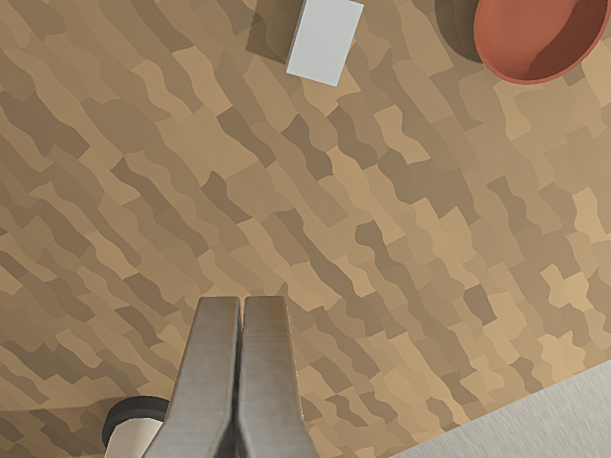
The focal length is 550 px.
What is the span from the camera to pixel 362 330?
1.732 feet

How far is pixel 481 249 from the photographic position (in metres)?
0.49

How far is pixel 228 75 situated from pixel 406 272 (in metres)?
0.23

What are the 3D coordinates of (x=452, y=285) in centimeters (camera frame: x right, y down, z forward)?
(13.2, 5.1, 50.7)

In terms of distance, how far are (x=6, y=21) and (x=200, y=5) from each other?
0.13m

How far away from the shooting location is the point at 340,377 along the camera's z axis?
55.8 cm

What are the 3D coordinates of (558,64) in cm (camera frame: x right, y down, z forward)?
(17.7, -11.5, 39.6)

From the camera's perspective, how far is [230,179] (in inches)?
17.34

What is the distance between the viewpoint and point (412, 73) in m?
0.41

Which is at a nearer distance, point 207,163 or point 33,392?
point 207,163

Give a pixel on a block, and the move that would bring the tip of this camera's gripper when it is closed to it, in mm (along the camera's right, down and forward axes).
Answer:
(323, 39), offset (24, -149, 257)

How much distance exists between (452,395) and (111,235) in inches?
14.82

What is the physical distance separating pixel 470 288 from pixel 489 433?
1405mm

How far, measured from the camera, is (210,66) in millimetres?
394

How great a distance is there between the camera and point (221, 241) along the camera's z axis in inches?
18.47

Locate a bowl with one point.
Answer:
(537, 36)

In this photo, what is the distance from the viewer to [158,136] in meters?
0.42
